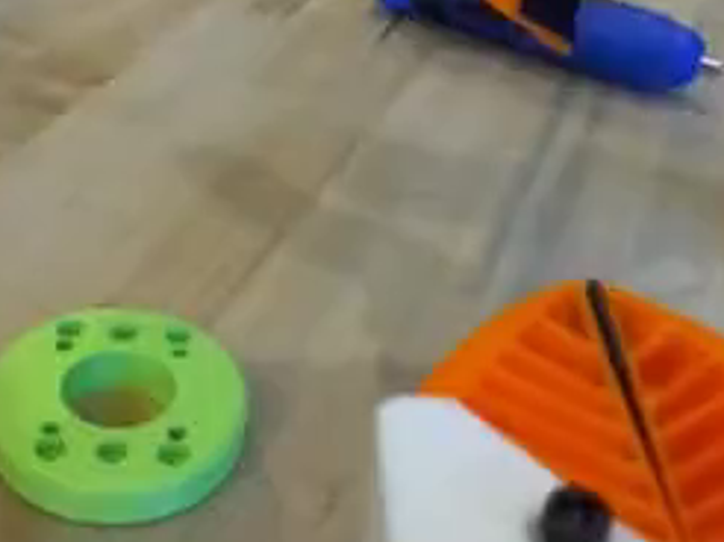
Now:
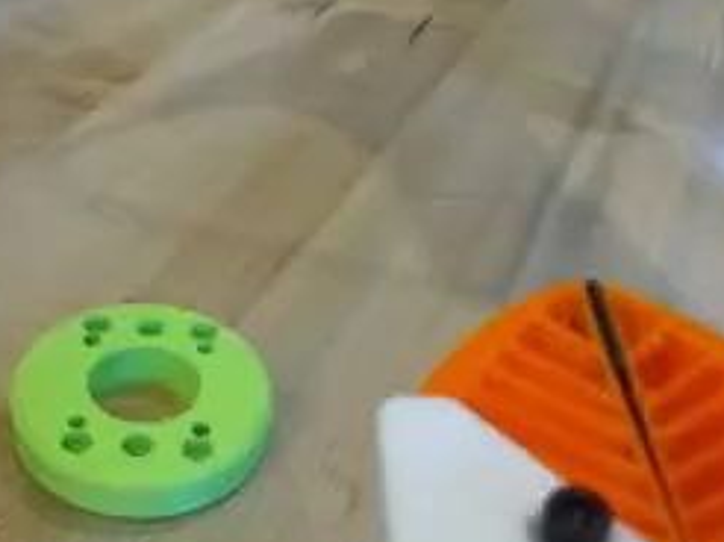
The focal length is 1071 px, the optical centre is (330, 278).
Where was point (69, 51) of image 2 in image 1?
[37, 54]
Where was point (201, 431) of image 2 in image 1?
[177, 435]
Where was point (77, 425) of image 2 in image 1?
[51, 432]
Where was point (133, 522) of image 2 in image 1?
[109, 528]
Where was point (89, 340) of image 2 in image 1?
[62, 345]
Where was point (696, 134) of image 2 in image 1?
[665, 129]
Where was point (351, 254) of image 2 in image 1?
[325, 255]
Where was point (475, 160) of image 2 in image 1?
[447, 159]
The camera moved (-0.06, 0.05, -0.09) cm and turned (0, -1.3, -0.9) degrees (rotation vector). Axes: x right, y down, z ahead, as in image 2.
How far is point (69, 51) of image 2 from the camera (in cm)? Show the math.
Same point in image 1: (37, 54)
Lens distortion: small
Corrected for the turn = (37, 54) rotated by (0, 1.3, 0.9) degrees = (66, 51)
Parallax in x = 66 - 69 = -3 px, too small to triangulate
Depth ~ 58.5 cm
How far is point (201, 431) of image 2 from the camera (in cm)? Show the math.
Same point in image 1: (177, 435)
Lens distortion: small
Corrected for the turn = (177, 435) rotated by (0, 1.3, 0.9) degrees = (199, 432)
Parallax in x = 199 - 201 = -2 px, too small to triangulate
Depth ~ 35.9 cm
